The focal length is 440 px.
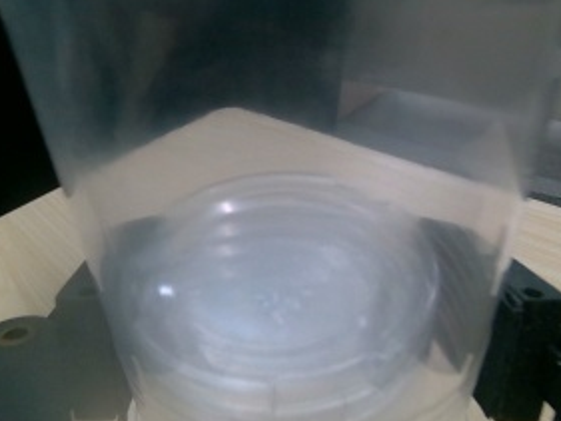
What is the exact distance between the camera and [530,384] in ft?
0.249

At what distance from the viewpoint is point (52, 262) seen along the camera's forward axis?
0.350 m

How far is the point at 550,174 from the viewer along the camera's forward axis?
56.84 inches

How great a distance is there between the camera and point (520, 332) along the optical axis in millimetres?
74

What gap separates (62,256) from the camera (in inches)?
14.00

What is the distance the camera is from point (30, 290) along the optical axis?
1.067 ft

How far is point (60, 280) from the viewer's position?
332 mm
